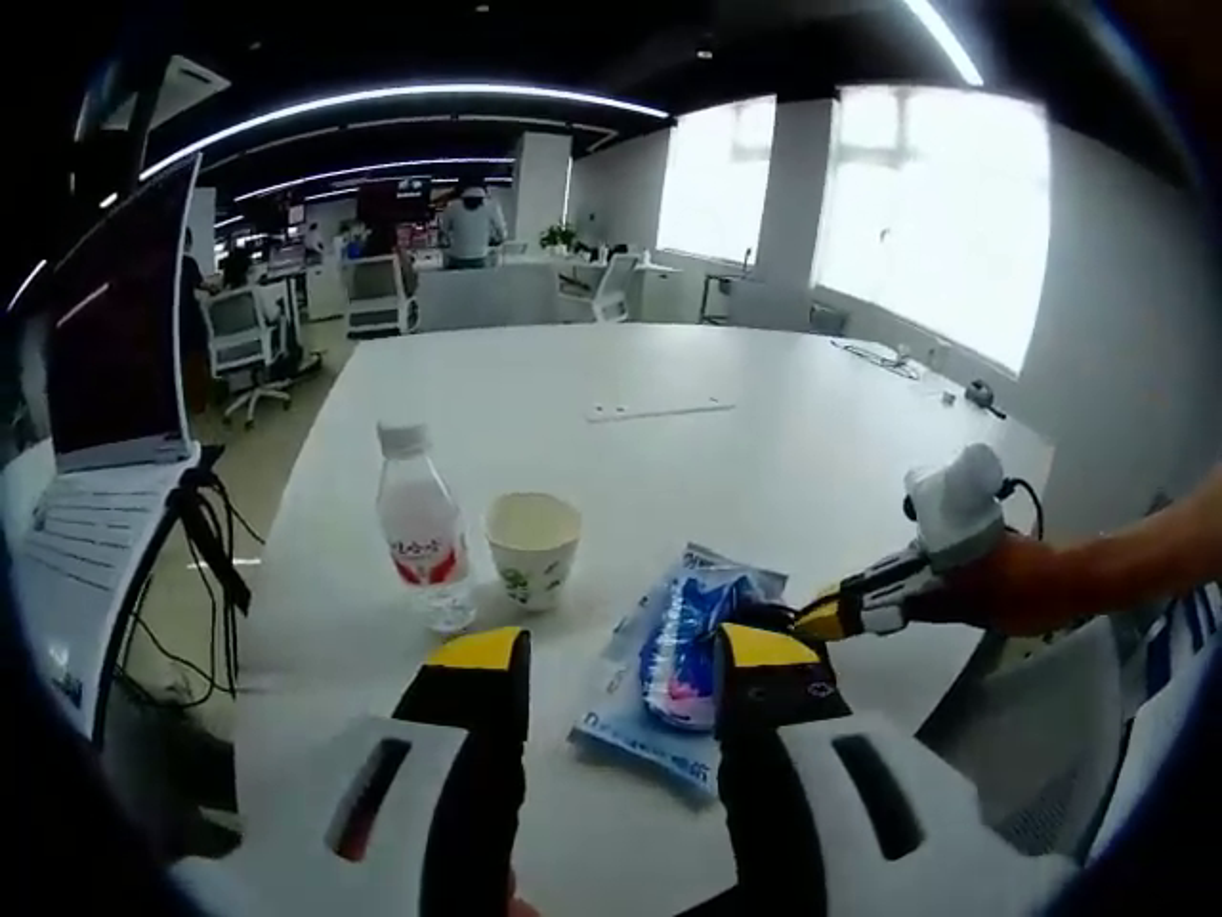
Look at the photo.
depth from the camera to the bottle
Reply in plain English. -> Somewhere near 0.214 meters.
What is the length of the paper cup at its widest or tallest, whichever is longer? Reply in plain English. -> Approximately 0.093 meters.
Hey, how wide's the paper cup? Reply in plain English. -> 0.059 meters wide.
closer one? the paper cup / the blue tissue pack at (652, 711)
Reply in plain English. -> The blue tissue pack, by the look of it.
